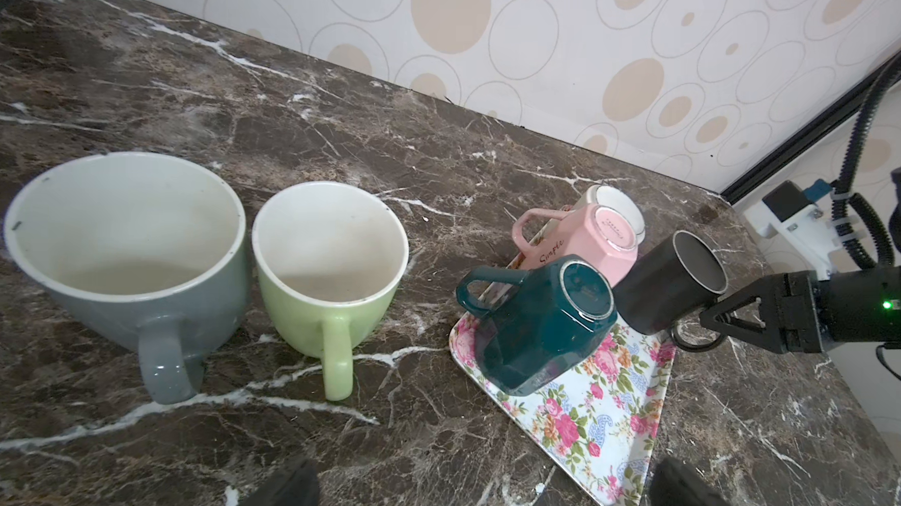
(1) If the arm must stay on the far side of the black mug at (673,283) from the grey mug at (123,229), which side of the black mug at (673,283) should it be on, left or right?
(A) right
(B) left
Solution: A
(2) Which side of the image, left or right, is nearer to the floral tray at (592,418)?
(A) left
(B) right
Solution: B
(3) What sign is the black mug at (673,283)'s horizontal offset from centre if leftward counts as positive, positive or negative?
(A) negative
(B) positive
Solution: A
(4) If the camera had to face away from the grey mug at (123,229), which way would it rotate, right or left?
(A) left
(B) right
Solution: B
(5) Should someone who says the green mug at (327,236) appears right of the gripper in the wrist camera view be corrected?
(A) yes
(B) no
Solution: A
